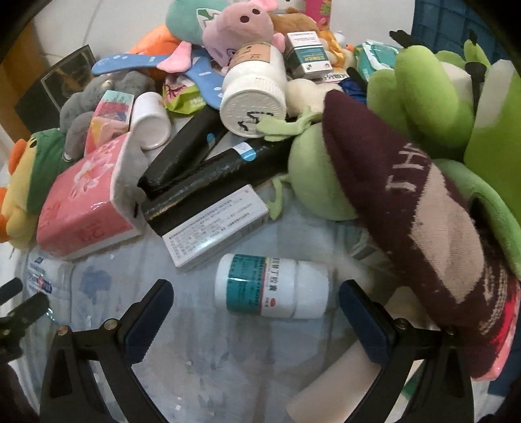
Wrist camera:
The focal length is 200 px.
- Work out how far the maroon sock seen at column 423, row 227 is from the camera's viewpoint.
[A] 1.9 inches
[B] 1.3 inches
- A
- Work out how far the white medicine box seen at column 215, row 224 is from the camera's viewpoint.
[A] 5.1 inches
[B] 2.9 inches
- A
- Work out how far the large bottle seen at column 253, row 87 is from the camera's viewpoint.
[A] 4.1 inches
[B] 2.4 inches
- A
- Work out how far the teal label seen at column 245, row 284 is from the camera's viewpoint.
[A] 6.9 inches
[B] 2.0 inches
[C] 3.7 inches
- C
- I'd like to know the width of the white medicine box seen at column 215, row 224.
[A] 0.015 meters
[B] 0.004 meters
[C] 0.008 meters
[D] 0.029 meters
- D
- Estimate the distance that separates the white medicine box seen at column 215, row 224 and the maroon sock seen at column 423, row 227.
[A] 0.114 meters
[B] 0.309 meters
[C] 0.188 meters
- A
